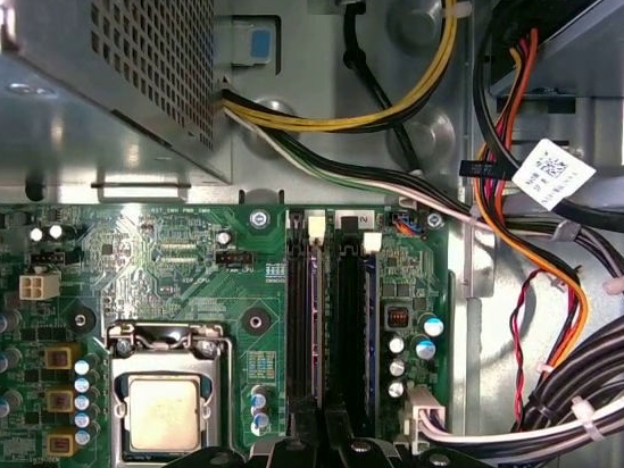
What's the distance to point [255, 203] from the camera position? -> Approx. 0.188 metres.
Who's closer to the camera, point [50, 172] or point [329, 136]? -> Point [50, 172].
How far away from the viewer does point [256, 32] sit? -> Approx. 0.197 metres.
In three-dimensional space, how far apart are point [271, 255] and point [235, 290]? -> Approx. 0.021 metres.
